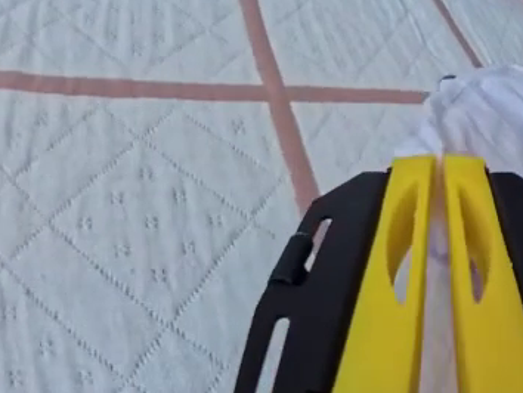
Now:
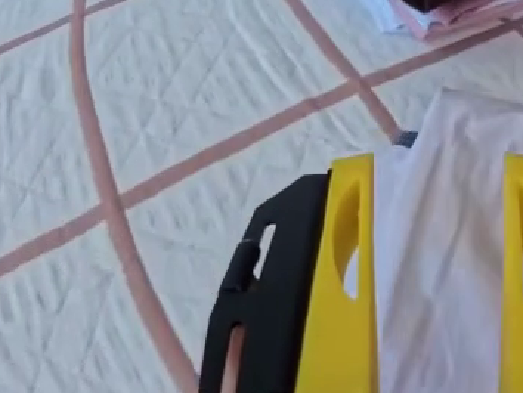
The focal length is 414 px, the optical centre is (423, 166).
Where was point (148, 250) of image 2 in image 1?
out of view
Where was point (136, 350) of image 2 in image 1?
out of view
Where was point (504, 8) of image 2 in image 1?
out of view
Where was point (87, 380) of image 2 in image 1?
out of view
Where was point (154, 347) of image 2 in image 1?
out of view
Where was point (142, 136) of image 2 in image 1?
out of view
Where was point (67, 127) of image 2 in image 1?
out of view
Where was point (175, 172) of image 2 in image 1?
out of view
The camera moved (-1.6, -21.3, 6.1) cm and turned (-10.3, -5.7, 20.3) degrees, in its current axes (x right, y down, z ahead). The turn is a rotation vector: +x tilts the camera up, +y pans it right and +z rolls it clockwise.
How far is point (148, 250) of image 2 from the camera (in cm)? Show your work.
Match in image 1: out of view, so can't triangulate
Estimated depth ≈ 19.4 cm
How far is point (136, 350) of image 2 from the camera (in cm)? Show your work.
Match in image 1: out of view, so can't triangulate
Estimated depth ≈ 16.7 cm
